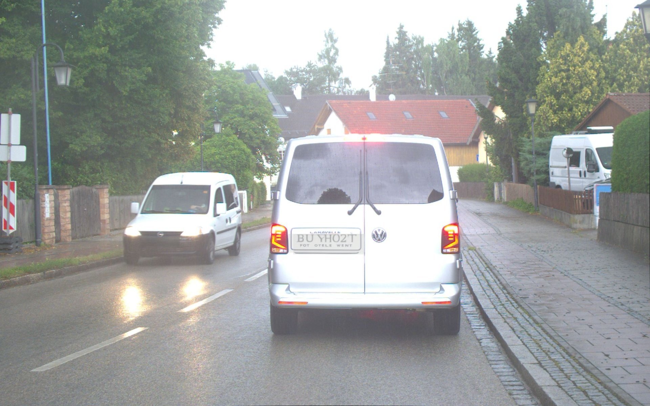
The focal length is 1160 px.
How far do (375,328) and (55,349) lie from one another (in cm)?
294

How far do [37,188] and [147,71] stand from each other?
6992 mm

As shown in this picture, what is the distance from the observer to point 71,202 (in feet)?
96.5

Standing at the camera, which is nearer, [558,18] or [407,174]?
[407,174]

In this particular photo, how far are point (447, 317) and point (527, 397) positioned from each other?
2.24 metres

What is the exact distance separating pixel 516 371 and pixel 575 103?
1455 inches

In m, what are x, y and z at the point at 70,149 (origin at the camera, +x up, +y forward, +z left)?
(1.40, 33.31, 7.24)

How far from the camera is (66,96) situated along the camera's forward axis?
31.7m

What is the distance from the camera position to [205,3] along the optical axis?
127ft

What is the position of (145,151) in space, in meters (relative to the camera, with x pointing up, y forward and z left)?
(1.44, 35.07, 5.37)

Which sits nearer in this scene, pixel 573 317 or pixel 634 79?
pixel 573 317

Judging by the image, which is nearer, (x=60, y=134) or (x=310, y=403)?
(x=310, y=403)

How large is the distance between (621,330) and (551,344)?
1.01m

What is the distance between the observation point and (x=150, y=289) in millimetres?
16480

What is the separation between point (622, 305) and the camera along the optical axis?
12899mm

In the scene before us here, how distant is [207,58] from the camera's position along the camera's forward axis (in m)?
38.0

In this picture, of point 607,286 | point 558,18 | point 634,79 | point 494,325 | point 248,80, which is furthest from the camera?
point 248,80

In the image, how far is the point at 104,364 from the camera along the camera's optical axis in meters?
9.69

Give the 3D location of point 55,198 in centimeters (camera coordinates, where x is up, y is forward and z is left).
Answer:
(2, 2766, 637)

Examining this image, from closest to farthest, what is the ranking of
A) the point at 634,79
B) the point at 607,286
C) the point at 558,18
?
the point at 607,286 → the point at 634,79 → the point at 558,18

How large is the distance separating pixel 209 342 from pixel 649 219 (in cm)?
1236

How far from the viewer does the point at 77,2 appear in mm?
34062

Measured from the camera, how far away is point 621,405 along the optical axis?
741 cm
